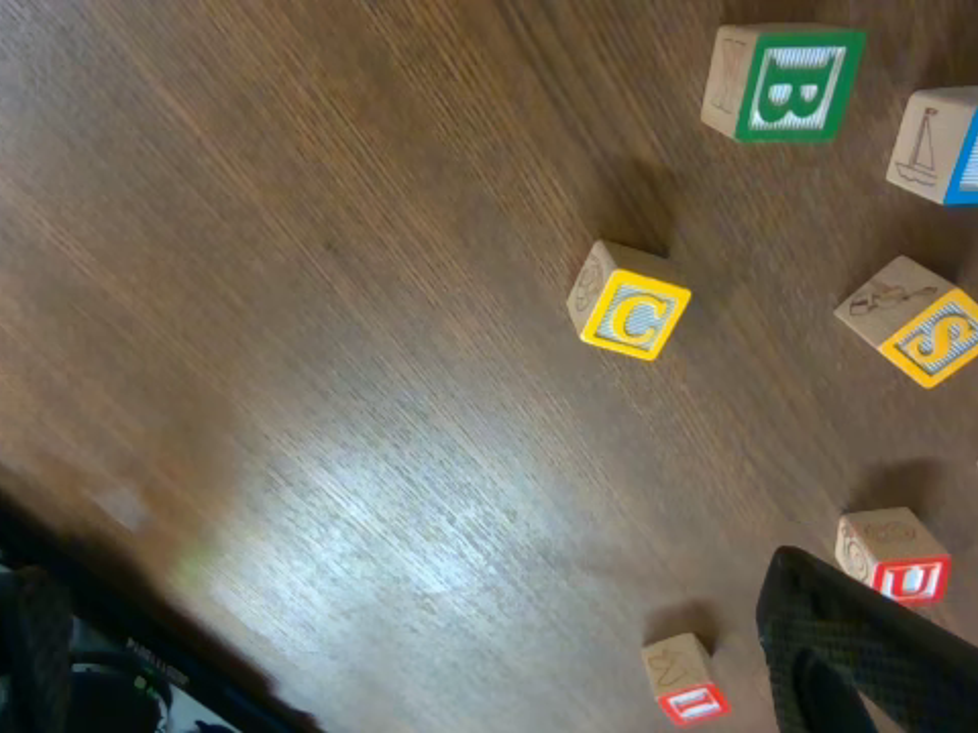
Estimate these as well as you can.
In the wrist camera image, what side-to-side and up-down translation aligns the tool tip with the cube at pixel (970, 139)? No need to be exact. Answer in a sentence.
Shift 17 cm to the right and 5 cm up.

left or right of the gripper, the block at pixel (911, 314)? Tell me briefly.
Right, judging by the image.

In this picture, how far from the camera is the block at pixel (911, 314)? No need to be exact. Tell me briefly.
Maybe 23 cm.

